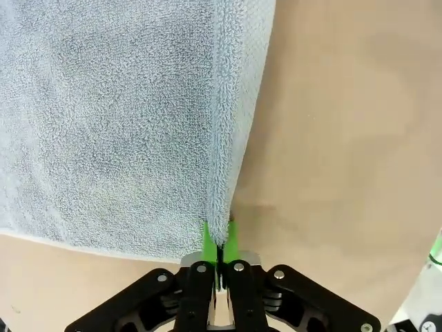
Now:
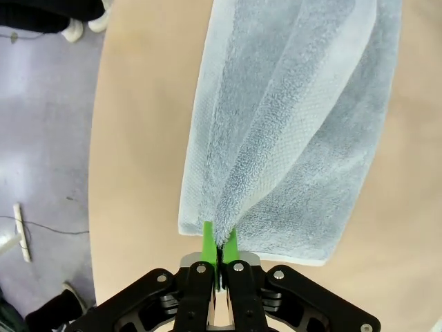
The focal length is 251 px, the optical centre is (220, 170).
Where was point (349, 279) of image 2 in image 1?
[101, 280]
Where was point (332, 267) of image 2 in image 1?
[66, 261]
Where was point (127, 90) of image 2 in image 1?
out of view
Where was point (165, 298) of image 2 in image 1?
on the gripper
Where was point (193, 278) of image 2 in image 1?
on the gripper
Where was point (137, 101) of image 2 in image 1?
out of view
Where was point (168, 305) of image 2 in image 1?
on the gripper
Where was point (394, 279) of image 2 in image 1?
hidden
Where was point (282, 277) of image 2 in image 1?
on the gripper
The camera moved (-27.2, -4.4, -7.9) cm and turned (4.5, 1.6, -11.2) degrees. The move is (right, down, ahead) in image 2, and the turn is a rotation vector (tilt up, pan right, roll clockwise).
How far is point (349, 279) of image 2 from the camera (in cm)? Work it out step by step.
Same point in image 1: (101, 280)
Lens distortion: too large to triangulate
Estimated depth ≈ 24.7 cm
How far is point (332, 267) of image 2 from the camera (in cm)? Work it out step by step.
Same point in image 1: (66, 261)
Lens distortion: too large to triangulate
Estimated depth ≈ 24.3 cm
